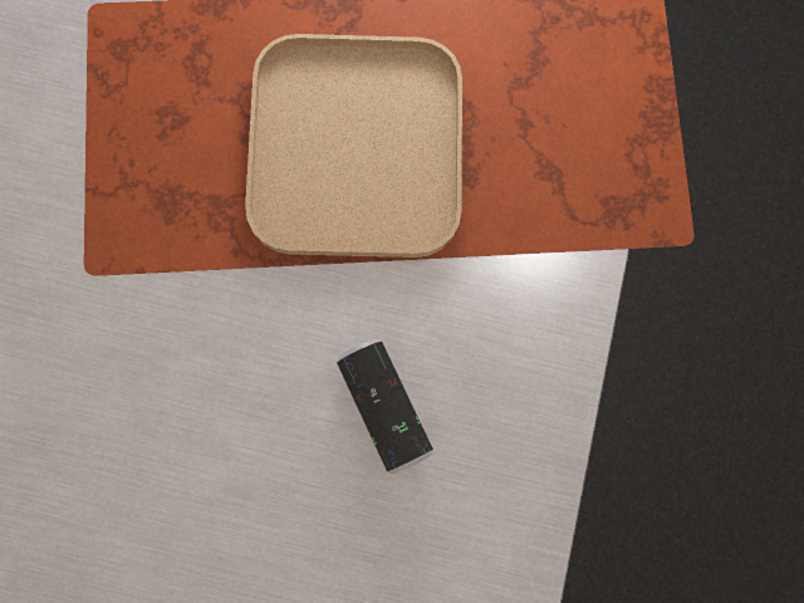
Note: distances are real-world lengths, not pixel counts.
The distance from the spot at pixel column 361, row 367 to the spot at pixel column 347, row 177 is 0.23 metres.
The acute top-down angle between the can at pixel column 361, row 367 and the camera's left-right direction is 65°.
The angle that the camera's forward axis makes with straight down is 10°.
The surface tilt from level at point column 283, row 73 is 0°.
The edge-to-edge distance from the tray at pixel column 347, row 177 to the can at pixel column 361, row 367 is 0.10 metres.
